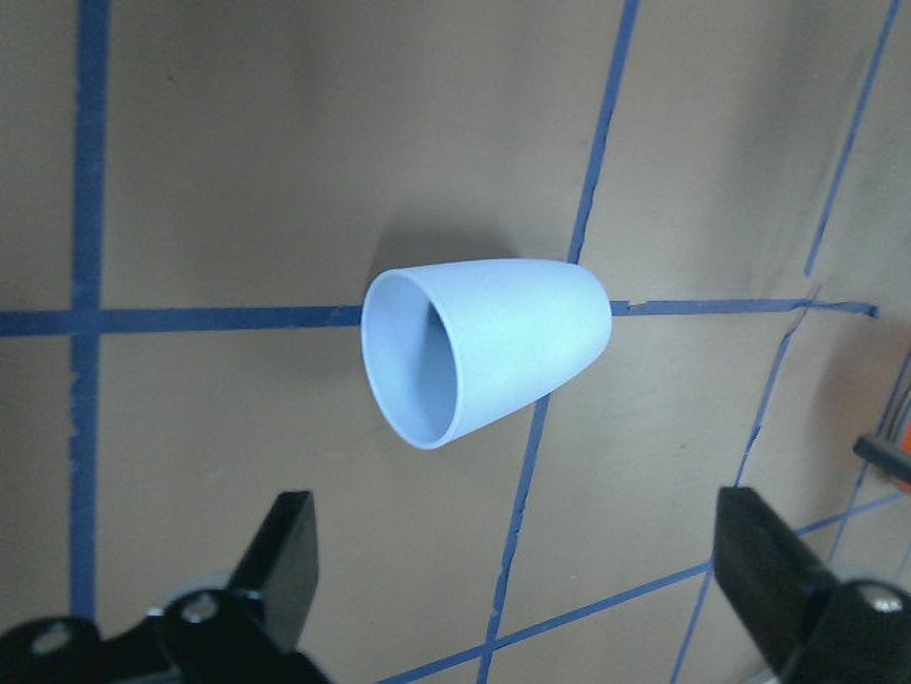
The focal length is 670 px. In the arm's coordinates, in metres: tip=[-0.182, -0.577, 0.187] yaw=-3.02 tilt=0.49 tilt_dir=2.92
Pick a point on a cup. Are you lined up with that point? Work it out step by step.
Cup: pixel (466, 341)
Spot straight below the gripper: (320, 297)
Offset right in the picture ~ 0.043 m
Offset up in the picture ~ -0.006 m
Picture right, in the arm's axes = (cos(yaw), sin(yaw)) = (cos(-3.02), sin(-3.02)) = (-0.993, -0.121)
Picture up, in the arm's axes = (-sin(yaw), cos(yaw)) = (0.121, -0.993)
Move = offset right * picture right + offset up * picture up = 0.043 * (-0.993, -0.121) + (-0.006) * (0.121, -0.993) = (-0.043, 0.001) m
New position = tip + move = (-0.182, -0.577) + (-0.043, 0.001) = (-0.225, -0.576) m
Distance to move = sqrt((-0.043)**2 + 0.001**2) = 0.043 m
Lined up (within 0.02 m)? 0.043 >= 0.02, so no
